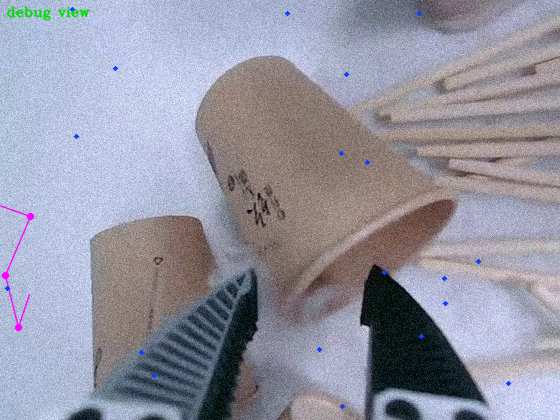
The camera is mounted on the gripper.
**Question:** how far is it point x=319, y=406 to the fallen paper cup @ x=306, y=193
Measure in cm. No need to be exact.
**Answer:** 10 cm

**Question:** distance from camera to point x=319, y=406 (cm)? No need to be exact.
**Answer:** 17 cm

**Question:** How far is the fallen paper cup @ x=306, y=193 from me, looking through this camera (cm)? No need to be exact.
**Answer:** 12 cm

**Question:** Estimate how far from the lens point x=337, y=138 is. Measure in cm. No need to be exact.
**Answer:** 13 cm

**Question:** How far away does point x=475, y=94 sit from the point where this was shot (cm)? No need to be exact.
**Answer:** 15 cm

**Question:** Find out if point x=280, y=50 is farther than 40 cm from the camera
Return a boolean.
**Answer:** false

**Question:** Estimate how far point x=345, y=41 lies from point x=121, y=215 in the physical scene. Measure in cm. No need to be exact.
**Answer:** 15 cm

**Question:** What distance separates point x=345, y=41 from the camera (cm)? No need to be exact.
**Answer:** 18 cm

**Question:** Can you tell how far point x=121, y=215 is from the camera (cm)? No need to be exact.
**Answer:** 23 cm

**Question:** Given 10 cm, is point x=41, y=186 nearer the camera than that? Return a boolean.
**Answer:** false

